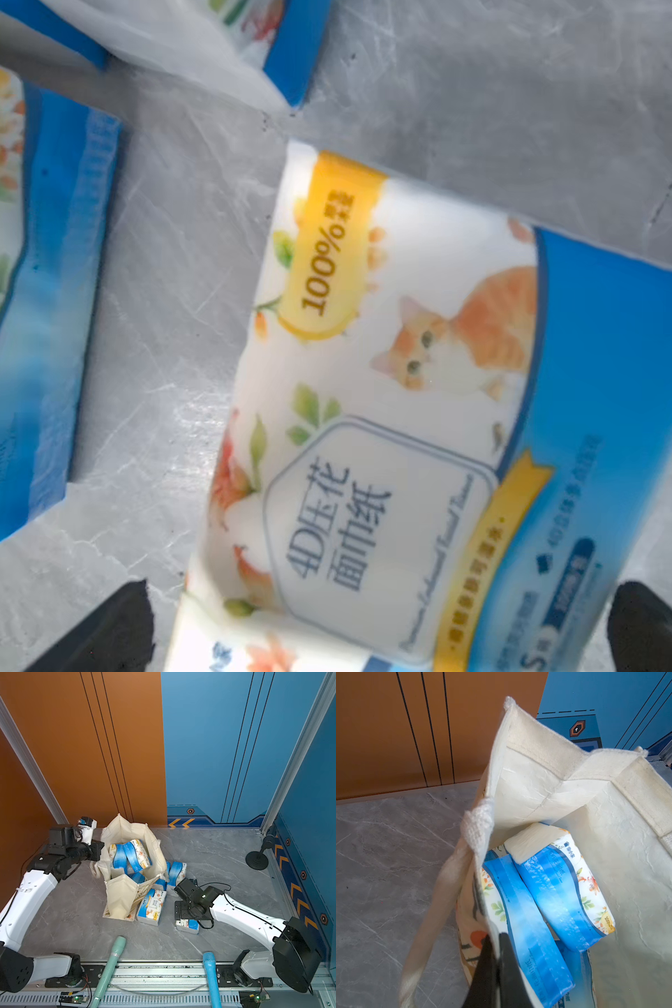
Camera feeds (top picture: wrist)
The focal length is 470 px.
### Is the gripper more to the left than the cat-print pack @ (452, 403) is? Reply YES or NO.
YES.

